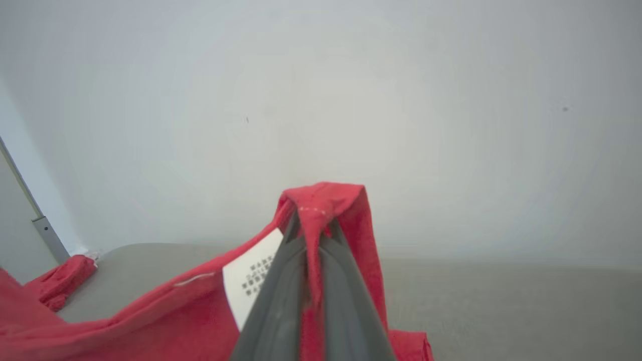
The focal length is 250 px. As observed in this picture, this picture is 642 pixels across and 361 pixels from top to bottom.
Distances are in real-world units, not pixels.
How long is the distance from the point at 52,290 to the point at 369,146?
0.639 m

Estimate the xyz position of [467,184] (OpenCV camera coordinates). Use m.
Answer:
(0.276, -0.030, 0.466)

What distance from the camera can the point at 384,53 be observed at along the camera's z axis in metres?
0.430

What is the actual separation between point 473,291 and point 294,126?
437mm

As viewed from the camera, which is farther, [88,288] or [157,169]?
[157,169]

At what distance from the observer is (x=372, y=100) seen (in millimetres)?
465

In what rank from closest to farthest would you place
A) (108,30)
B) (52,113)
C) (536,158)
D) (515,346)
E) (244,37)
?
(515,346), (536,158), (244,37), (108,30), (52,113)

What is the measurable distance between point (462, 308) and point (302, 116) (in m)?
0.436

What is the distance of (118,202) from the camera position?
80.1 centimetres

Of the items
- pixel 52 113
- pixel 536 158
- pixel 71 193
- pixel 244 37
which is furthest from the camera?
pixel 71 193

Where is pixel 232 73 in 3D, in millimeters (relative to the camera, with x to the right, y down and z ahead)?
(-196, -276, 528)

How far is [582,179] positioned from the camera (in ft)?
1.329

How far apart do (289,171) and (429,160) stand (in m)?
0.300

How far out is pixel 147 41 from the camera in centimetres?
55.6

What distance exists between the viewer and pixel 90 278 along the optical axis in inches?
19.38

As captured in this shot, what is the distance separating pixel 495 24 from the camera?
0.368 metres

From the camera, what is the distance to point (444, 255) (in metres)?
0.530

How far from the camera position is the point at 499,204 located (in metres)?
0.461

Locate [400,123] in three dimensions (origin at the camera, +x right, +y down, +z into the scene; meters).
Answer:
(0.148, -0.147, 0.464)

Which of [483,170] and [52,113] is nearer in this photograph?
[483,170]

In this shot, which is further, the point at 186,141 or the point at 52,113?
the point at 52,113

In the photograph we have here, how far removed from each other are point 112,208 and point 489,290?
1.072 metres

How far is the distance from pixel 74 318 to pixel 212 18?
1.984 ft
